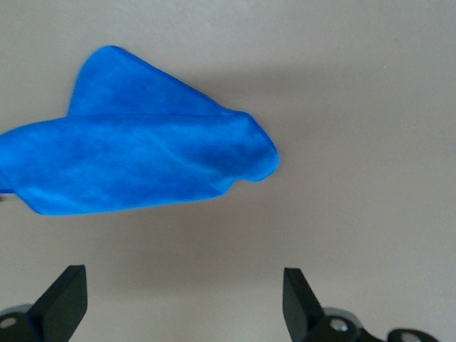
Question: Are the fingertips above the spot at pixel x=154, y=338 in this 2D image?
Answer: Yes.

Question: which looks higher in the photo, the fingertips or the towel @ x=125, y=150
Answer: In the photo, the towel @ x=125, y=150 appears higher than the fingertips.

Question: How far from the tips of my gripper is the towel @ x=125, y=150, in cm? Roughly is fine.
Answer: Around 26 cm to the towel @ x=125, y=150.

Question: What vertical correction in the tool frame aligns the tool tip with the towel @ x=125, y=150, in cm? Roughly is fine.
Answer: You'd move 4 cm up.

